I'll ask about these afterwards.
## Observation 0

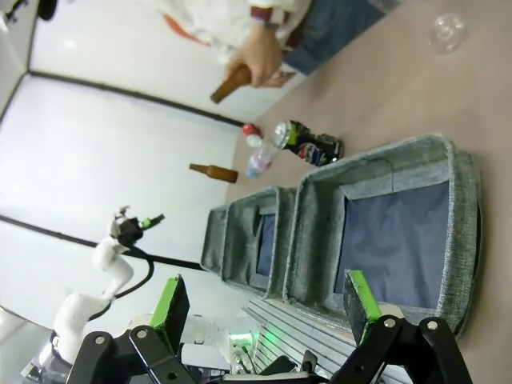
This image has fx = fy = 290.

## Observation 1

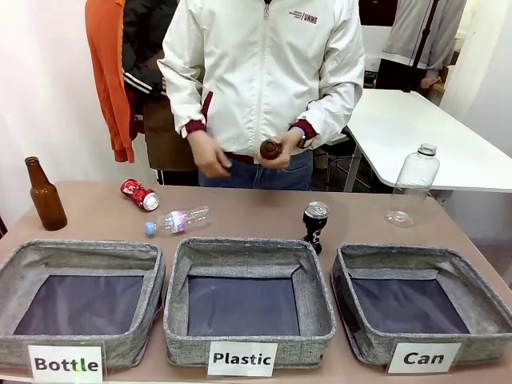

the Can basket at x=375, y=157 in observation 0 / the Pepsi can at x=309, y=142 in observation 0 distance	0.2 m
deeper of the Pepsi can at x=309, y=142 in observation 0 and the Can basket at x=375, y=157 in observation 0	the Pepsi can
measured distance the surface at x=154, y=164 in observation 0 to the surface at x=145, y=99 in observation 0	0.5 m
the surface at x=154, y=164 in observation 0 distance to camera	1.6 m
